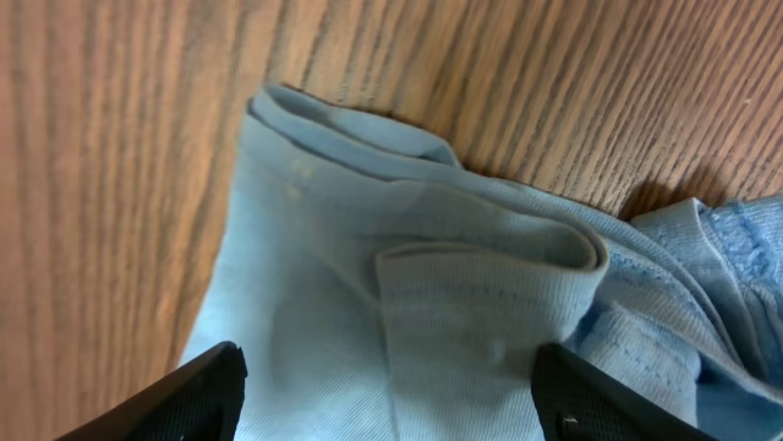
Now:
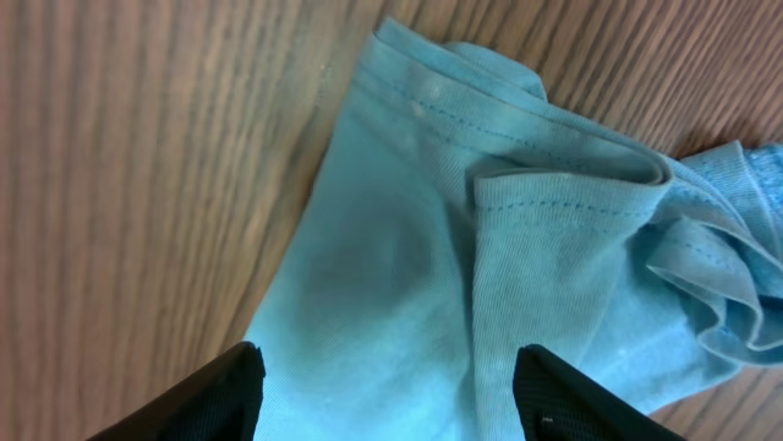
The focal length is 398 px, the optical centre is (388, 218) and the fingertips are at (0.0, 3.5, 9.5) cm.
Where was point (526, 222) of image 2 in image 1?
[442, 310]
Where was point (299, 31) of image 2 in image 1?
[181, 99]
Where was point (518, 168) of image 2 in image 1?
[426, 243]
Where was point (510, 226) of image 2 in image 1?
[424, 313]
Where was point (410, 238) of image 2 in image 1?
[318, 324]
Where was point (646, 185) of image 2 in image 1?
[578, 270]
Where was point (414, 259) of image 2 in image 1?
[325, 347]
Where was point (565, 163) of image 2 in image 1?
[479, 240]
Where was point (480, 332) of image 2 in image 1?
[404, 421]
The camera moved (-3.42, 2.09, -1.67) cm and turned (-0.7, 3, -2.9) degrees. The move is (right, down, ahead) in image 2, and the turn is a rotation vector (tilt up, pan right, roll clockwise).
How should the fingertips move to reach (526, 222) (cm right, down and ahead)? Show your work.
Same point in image 1: (442, 310)
Lens distortion: small
Corrected for the turn = (442, 310) rotated by (0.7, -3, 2.9) degrees = (416, 306)
Parallax in x = 416 - 526 = -110 px
Pixels from centre = 416 - 388 = 28 px
Depth = (focal length * move right - pixels from centre * move ahead) / parallax = (398 * (-3.42) - 28 * (-1.67)) / (-110) = (-1361.16 - (-46.76)) / (-110) = -1314.4 / (-110) = 11.9 cm
Right of the camera = (x - centre x) * depth / focal length = (526 - 388) * 11.9 / 398 = 4.1 cm
Down from the camera = (y - centre y) * depth / focal length = (222 - 218) * 11.9 / 398 = 0.1 cm
Offset = (right, down, depth) - fingertips = (4.1, 0.1, 11.9) - (0.0, 3.5, 9.5) = (4.1, -3.4, 2.4) cm
Would the fingertips close on that exact spot? no
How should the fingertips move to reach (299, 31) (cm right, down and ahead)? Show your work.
Same point in image 1: (181, 99)
Lens distortion: small
Corrected for the turn = (181, 99) rotated by (0.7, -3, 2.9) degrees = (160, 79)
Parallax in x = 160 - 299 = -139 px
Pixels from centre = 160 - 388 = -228 px
Depth = (focal length * move right - pixels from centre * move ahead) / parallax = (398 * (-3.42) - (-228) * (-1.67)) / (-139) = (-1361.16 - 380.76) / (-139) = -1741.92 / (-139) = 12.5 cm
Right of the camera = (x - centre x) * depth / focal length = (299 - 388) * 12.5 / 398 = -2.8 cm
Down from the camera = (y - centre y) * depth / focal length = (31 - 218) * 12.5 / 398 = -5.9 cm
Offset = (right, down, depth) - fingertips = (-2.8, -5.9, 12.5) - (0.0, 3.5, 9.5) = (-2.8, -9.4, 3.0) cm
Would the fingertips close on that exact spot? no
